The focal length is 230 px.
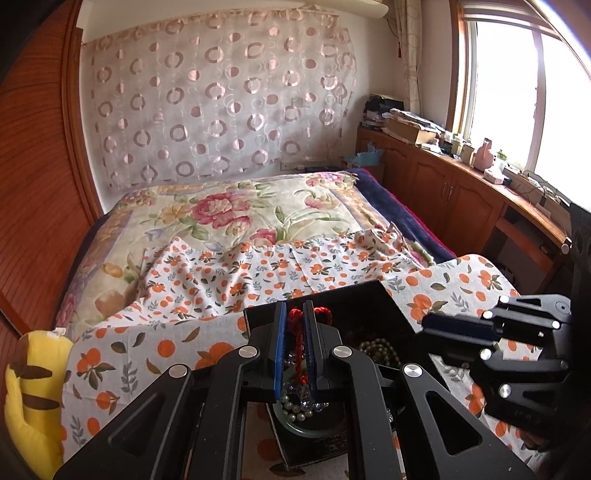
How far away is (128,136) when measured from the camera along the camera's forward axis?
51.23 inches

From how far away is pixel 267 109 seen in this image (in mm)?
1586

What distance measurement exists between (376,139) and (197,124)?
1.495m

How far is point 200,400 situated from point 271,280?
57.5 centimetres

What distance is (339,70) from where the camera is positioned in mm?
1476

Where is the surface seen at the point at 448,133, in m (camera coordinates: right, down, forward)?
(1.190, -0.916, 1.283)

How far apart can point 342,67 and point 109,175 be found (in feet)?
7.343

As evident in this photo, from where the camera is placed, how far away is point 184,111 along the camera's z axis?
137.5cm

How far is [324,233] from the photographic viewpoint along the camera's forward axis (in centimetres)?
82.5

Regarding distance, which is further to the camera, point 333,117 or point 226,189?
point 333,117

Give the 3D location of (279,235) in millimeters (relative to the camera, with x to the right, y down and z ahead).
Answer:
(-54, -58, 809)

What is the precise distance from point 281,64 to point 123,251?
1.721 metres

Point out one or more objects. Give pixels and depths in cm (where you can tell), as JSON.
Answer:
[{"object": "orange-print cloth", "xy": [207, 280], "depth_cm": 61.0}, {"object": "yellow plush toy", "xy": [33, 398]}, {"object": "red cord bracelet", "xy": [295, 325]}, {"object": "green bangle", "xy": [314, 430]}]

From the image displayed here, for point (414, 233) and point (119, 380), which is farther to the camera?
point (414, 233)

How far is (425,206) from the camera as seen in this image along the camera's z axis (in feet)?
4.518

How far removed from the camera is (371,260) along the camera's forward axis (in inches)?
26.97

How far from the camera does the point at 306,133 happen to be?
1.788 meters

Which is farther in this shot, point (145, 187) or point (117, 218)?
point (145, 187)
